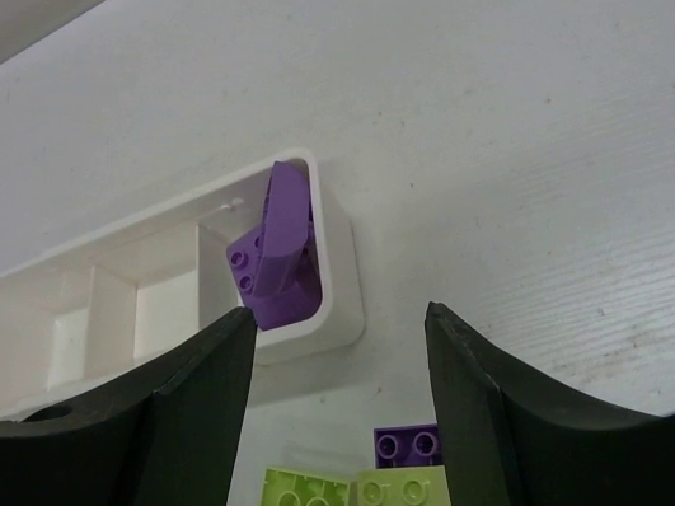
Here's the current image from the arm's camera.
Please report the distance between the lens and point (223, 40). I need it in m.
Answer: 0.424
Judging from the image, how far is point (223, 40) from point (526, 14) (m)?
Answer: 0.249
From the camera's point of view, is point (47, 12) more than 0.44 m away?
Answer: Yes
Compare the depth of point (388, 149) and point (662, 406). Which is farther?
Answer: point (388, 149)
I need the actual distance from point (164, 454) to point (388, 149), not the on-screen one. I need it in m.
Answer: 0.253
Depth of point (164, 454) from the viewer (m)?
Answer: 0.082
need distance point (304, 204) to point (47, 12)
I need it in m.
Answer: 0.527
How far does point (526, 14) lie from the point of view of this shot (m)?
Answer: 0.296
